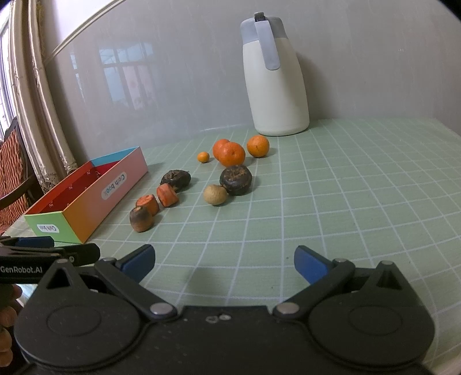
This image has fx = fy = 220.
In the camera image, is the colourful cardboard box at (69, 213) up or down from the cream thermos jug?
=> down
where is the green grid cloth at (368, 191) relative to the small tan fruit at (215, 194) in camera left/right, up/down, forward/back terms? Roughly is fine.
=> 7 inches to the right, 0 inches up, 2 inches back
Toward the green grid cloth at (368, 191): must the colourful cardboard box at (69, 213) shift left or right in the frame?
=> right
